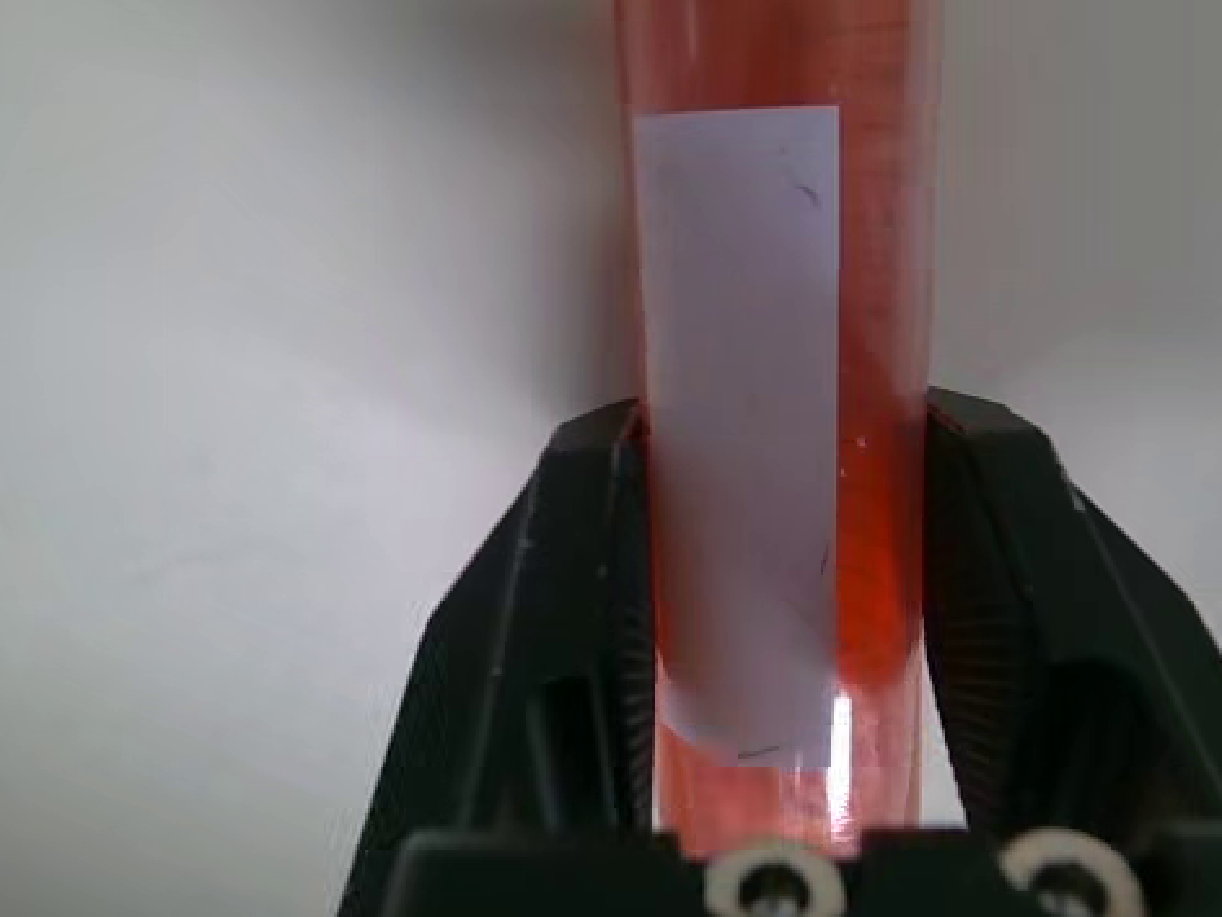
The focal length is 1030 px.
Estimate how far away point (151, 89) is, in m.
0.094
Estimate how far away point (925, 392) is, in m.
0.090
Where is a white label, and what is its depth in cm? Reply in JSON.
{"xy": [739, 185], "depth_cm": 7.7}
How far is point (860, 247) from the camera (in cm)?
7.8
